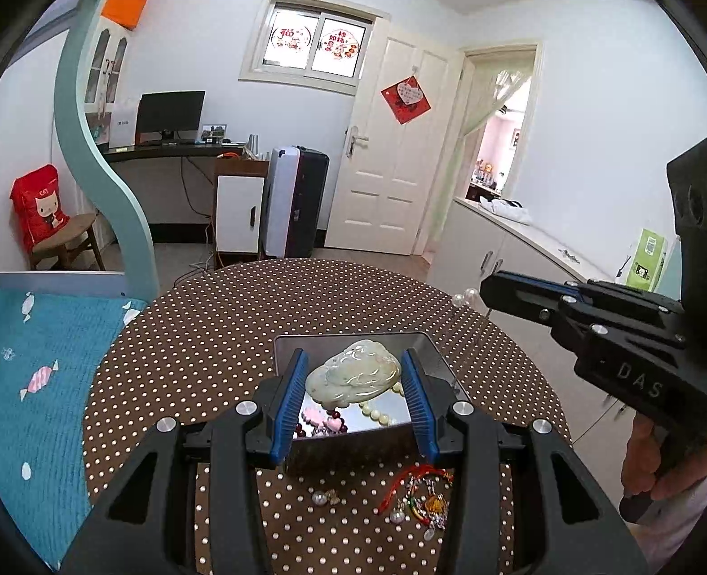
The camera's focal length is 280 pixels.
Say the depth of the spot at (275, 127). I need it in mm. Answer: 1738 mm
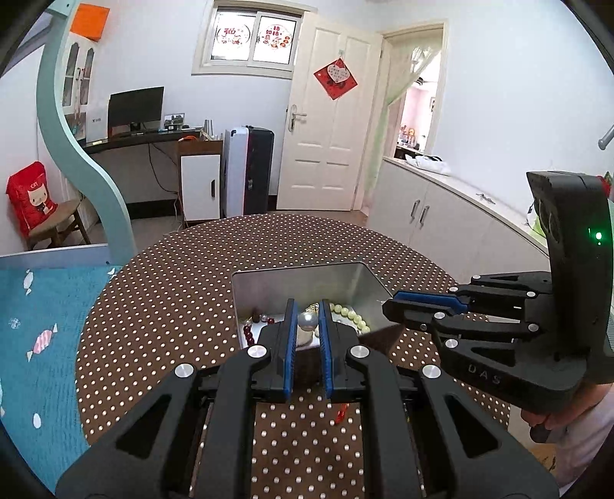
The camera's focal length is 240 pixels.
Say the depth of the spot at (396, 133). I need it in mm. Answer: 2349 mm
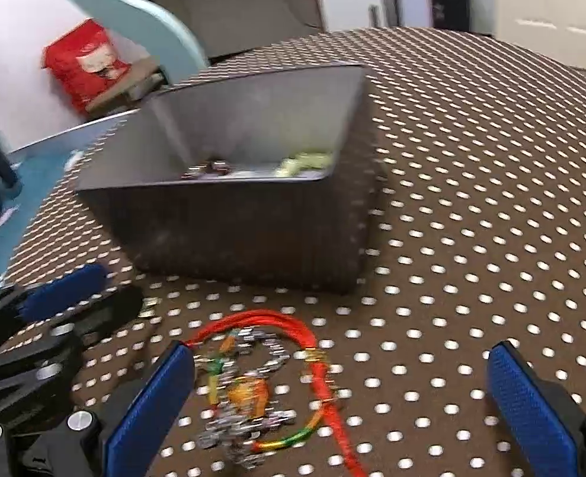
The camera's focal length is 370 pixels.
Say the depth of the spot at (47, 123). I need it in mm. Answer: 1446 mm
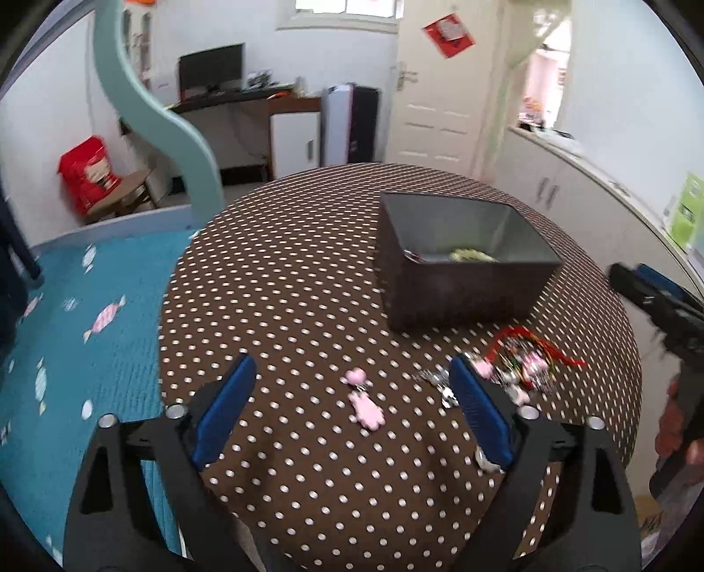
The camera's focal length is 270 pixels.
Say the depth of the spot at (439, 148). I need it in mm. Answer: 2019 mm
